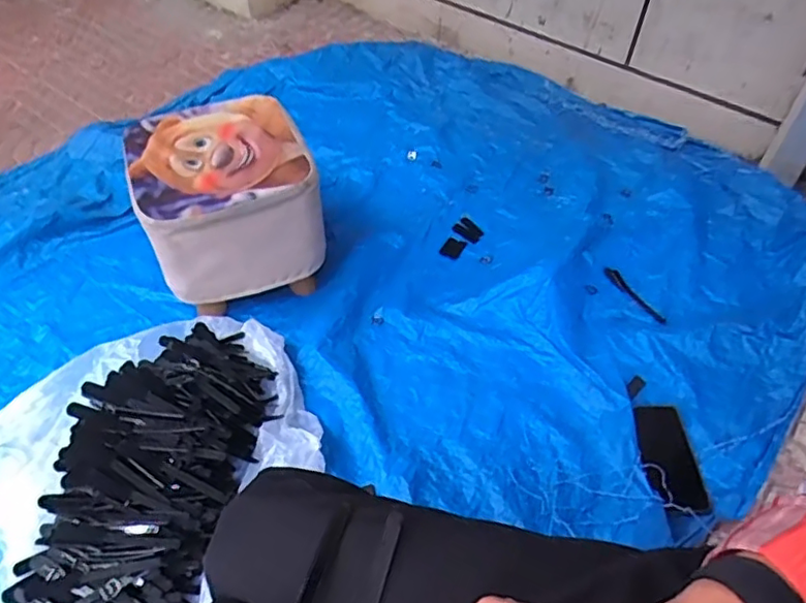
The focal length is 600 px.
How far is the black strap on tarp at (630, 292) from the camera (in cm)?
104.4
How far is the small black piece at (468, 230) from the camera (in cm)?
114.5
